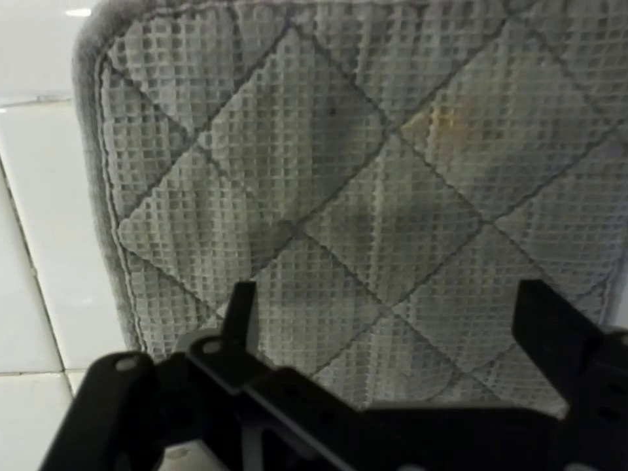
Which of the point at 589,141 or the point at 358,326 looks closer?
the point at 589,141

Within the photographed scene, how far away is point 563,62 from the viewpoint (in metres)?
0.15

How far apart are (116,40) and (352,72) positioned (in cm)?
7.3

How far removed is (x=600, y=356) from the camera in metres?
0.11

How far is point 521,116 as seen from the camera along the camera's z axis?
15.4cm

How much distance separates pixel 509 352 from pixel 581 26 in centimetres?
11.9

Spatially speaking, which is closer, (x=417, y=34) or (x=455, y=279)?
(x=417, y=34)

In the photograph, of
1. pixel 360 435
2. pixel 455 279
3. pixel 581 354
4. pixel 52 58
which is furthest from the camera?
pixel 455 279

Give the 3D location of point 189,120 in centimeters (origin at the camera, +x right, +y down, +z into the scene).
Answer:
(-4.0, -3.7, 15.4)

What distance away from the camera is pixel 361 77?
0.15 m

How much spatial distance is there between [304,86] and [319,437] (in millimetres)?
106

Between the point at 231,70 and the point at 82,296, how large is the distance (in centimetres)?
10.7

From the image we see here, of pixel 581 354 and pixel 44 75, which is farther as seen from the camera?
pixel 44 75

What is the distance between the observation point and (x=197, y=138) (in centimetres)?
15.7

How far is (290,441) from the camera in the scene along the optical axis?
8.3 centimetres

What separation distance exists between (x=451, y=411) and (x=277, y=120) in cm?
10.0

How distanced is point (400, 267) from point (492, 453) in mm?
97

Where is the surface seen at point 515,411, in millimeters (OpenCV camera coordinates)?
(39, 35, 95)

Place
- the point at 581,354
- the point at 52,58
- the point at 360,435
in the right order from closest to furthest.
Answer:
the point at 360,435 < the point at 581,354 < the point at 52,58

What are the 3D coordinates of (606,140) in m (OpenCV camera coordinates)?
(0.094, -0.031, 0.158)

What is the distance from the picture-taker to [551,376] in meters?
0.14

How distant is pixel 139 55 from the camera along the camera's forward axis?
0.476ft

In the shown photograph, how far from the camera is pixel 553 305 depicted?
139 mm
